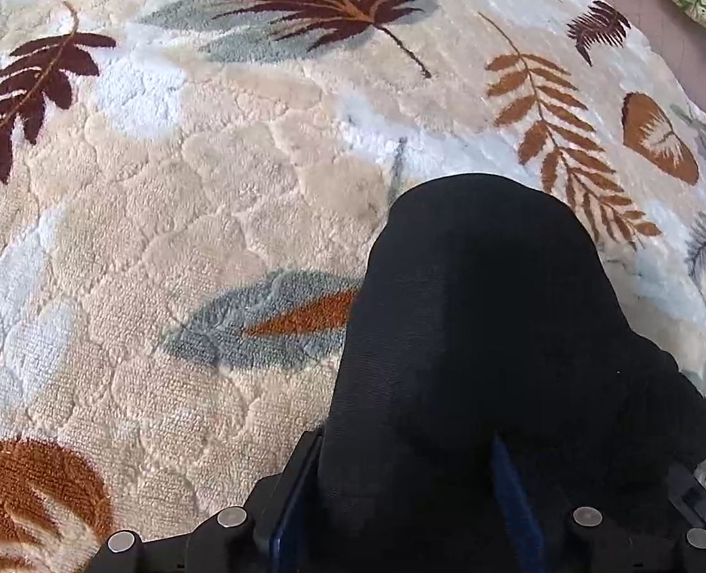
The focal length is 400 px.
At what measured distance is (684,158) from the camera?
0.249 metres

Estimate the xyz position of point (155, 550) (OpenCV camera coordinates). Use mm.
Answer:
(-46, 55, 64)

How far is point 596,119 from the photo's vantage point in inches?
7.90

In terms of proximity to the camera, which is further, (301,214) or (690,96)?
(690,96)

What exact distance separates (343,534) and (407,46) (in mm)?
192

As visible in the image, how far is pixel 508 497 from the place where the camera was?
0.278ft

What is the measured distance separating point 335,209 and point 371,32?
0.096 metres

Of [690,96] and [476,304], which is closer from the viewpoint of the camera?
[476,304]

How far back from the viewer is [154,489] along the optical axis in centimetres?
8.9

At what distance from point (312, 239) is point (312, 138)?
0.039 m

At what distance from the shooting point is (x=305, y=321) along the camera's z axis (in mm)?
117

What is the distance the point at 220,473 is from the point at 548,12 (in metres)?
0.350

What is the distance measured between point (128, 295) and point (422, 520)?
0.345 feet

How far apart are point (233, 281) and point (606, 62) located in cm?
32.4

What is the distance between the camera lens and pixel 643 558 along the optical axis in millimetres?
50

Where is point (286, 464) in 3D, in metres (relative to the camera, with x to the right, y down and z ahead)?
(-0.019, 0.046, 0.096)

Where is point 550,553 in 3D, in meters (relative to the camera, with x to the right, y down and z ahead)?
(0.038, 0.052, 0.057)

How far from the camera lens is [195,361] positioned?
0.341 ft

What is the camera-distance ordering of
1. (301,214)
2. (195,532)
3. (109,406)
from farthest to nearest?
(301,214) > (109,406) > (195,532)

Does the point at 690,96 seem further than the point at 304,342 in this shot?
Yes

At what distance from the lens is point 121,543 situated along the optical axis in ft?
0.201

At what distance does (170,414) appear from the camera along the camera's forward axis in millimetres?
97

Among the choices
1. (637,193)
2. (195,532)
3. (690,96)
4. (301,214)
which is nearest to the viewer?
(195,532)
